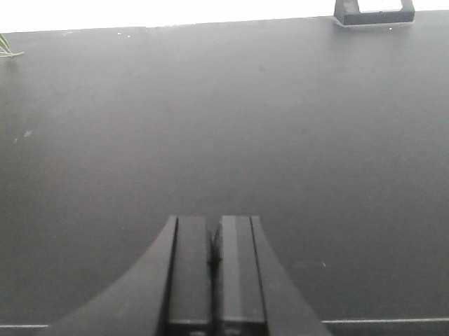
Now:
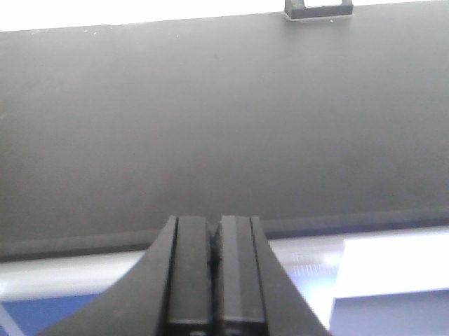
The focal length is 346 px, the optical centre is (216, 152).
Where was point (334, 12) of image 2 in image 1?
[392, 19]
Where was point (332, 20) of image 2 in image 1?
[390, 28]
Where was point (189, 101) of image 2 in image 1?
[235, 124]
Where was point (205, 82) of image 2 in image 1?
[251, 100]
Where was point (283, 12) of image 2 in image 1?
[332, 16]
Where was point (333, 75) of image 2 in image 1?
[404, 97]
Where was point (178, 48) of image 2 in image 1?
[218, 57]
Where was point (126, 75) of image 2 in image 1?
[163, 87]
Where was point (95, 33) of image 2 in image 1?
[129, 36]
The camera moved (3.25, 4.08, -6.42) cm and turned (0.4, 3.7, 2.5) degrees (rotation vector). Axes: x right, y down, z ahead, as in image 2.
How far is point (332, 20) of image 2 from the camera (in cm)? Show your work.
In image 1: (390, 28)
Lens distortion: small
Without the rotation = (390, 28) rotated by (-0.4, -3.7, -2.5) degrees = (357, 28)
Disparity in x = 357 - 332 = 25 px
Pixels from centre = 357 - 216 = 141 px
Depth = (focal length * move right - pixels from centre * move ahead) / disparity = (346 * 3.25 - 141 * (-6.42)) / 25 = (1124.5 - (-905.22)) / 25 = 2029.72 / 25 = 81.2 cm
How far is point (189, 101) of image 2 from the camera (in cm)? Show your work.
In image 1: (235, 124)
Lens distortion: small
Without the rotation = (235, 124) rotated by (-0.4, -3.7, -2.5) degrees = (211, 126)
Disparity in y = 126 - 101 = 25 px
Pixels from centre = 126 - 152 = -26 px
Depth = (focal length * move down - pixels from centre * move ahead) / disparity = (346 * 4.08 - (-26) * (-6.42)) / 25 = (1411.68 - 166.92) / 25 = 1244.76 / 25 = 49.8 cm
